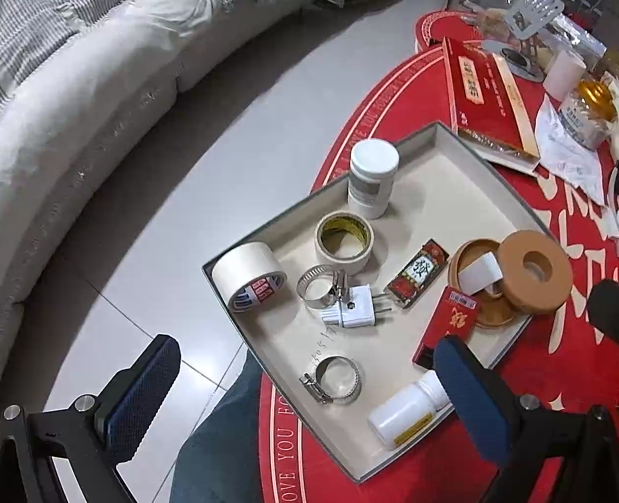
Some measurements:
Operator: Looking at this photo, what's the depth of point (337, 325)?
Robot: 23.9 centimetres
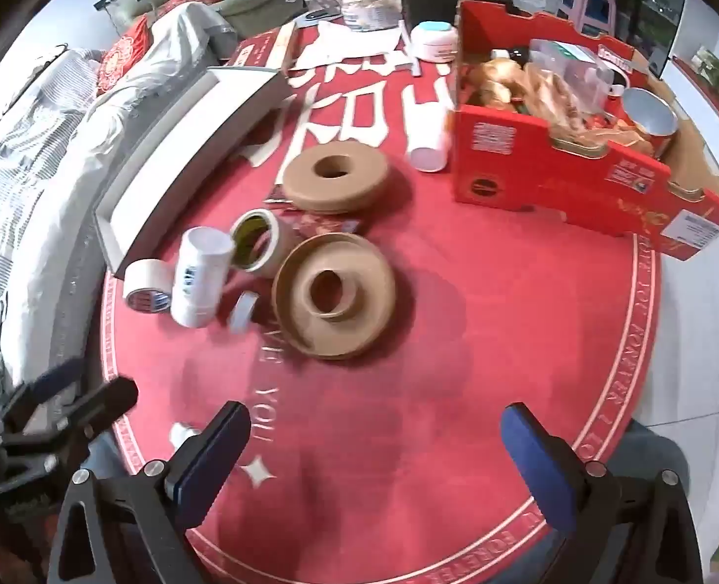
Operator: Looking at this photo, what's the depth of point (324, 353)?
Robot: 18.9 centimetres
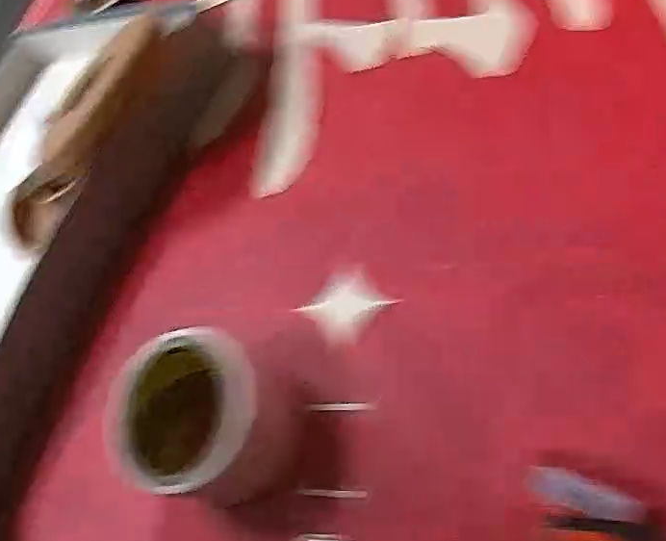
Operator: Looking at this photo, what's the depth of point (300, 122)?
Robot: 20.6 centimetres
